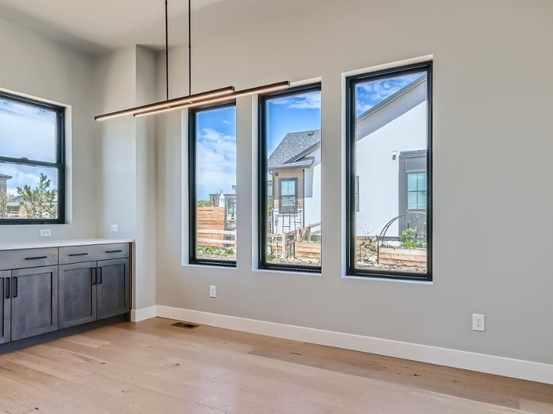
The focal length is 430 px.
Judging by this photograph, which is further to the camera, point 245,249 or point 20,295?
point 245,249

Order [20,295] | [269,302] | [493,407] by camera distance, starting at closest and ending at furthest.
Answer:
1. [493,407]
2. [20,295]
3. [269,302]

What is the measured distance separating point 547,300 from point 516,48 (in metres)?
1.82

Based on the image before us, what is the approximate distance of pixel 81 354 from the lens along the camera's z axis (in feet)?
11.6

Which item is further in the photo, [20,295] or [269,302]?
[269,302]

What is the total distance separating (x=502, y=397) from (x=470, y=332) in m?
0.58

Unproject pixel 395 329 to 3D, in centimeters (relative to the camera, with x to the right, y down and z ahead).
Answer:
(98, 103, 366)

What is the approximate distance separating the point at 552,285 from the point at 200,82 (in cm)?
372

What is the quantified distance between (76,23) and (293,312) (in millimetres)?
3613

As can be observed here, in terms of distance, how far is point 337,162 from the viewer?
398 centimetres

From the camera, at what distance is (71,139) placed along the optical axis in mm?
4823

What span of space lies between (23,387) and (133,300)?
1.92 metres

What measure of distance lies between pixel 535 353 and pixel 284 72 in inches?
123

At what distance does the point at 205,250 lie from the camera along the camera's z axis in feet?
15.7

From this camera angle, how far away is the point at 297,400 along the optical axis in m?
2.74

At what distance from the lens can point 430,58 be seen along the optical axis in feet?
11.9

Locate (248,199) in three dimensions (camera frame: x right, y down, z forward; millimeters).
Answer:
(-309, -69, 4447)

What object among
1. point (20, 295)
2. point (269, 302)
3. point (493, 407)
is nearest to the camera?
point (493, 407)

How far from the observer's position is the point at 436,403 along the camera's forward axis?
2.74m

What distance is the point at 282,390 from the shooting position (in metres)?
2.90

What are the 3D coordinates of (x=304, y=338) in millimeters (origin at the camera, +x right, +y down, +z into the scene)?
(253, 1250, 4047)

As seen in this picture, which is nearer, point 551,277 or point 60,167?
point 551,277

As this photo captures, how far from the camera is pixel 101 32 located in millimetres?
4478
